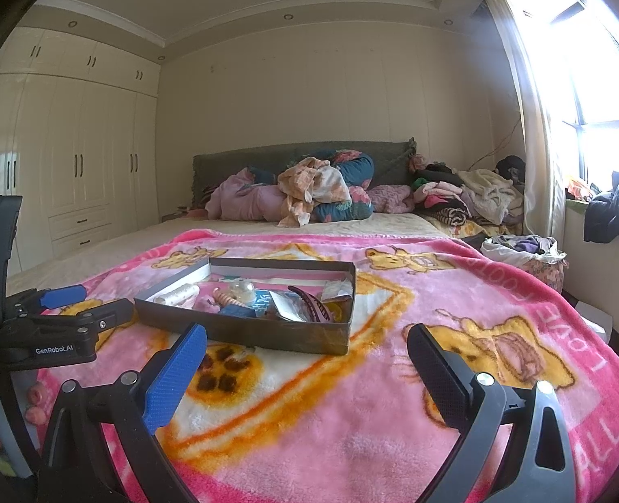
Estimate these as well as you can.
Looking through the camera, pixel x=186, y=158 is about 2496 millimeters away.
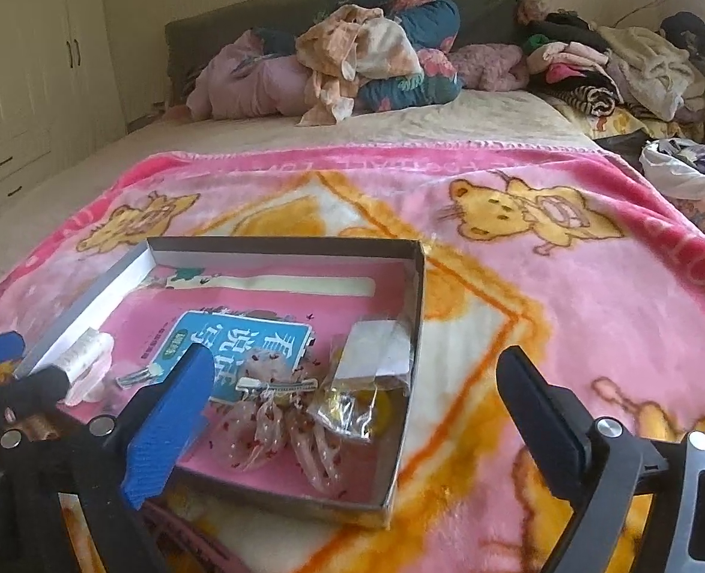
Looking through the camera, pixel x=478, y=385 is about 223 millimeters away.
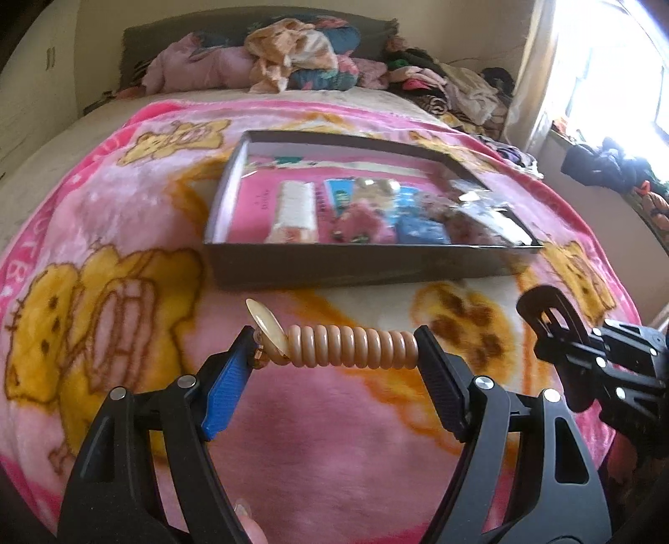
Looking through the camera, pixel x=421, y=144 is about 490 millimeters away.
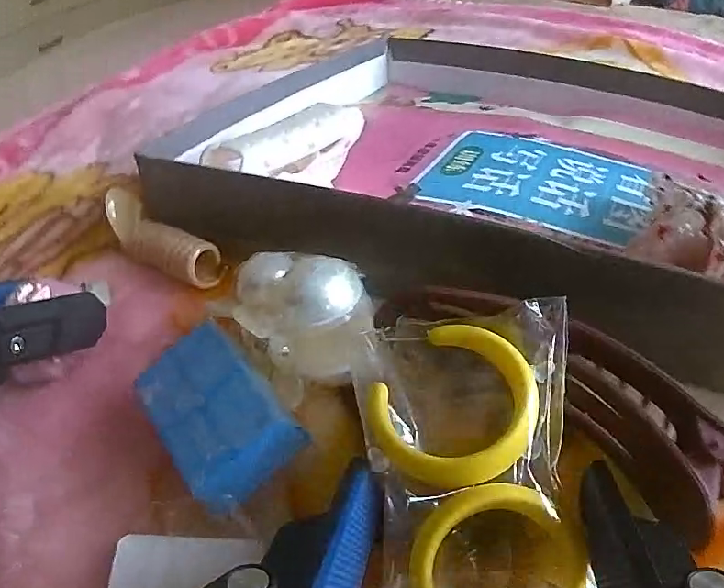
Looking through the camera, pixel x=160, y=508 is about 139 millimeters away.
